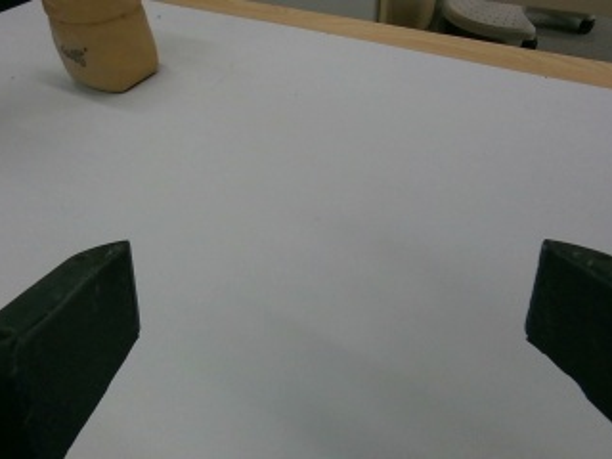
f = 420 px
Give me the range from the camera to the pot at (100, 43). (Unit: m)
approximately 0.317 m

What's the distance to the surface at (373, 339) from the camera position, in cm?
approximately 18.4 cm

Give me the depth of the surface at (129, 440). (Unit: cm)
approximately 15.8 cm

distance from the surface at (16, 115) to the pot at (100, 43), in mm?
approximately 94 mm

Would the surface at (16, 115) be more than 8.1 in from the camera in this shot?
yes

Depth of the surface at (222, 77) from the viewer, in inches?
approximately 14.2 in

